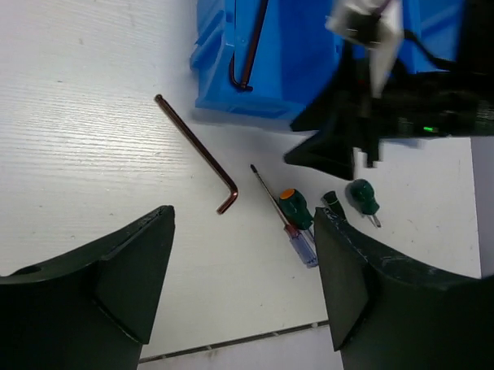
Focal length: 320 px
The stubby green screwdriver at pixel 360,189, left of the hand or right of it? right
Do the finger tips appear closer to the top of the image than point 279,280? yes
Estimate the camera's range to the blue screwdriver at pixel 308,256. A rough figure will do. 448 millimeters
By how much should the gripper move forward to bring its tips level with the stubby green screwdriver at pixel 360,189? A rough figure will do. 216 millimeters
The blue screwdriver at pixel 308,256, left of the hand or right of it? right
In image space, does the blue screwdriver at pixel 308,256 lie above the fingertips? no
